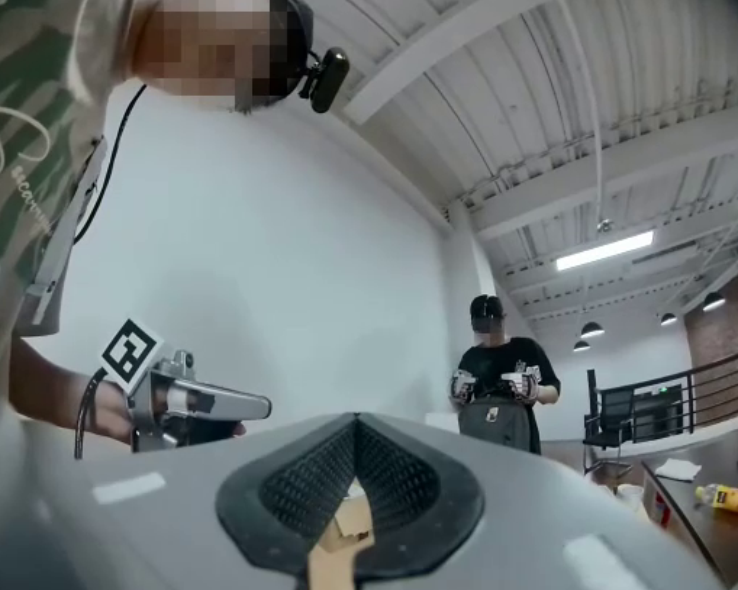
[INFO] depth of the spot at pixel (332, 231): 982 millimeters
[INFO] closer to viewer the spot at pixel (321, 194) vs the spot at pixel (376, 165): the spot at pixel (321, 194)
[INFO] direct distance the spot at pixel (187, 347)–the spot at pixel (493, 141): 2320 millimeters
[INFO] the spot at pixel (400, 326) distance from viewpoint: 1149 millimeters
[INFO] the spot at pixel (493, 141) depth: 1504 millimeters
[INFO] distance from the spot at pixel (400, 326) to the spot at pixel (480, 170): 1699 millimeters
